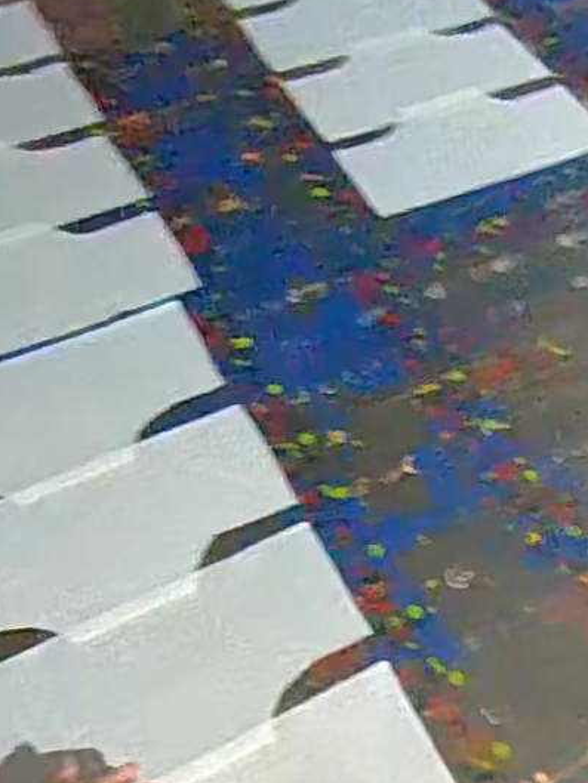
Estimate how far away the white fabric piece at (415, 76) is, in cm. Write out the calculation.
Edges: (303, 115), (524, 45)
Real span ≈ 25.8 cm
Span in pixels = √((524 − 303)² + (115 − 45)²) = 232 px
Focal length ≈ 850 px
Distance = focal length × real span / span in pixels = 850 × 25.8 / 232 = 94.5 cm
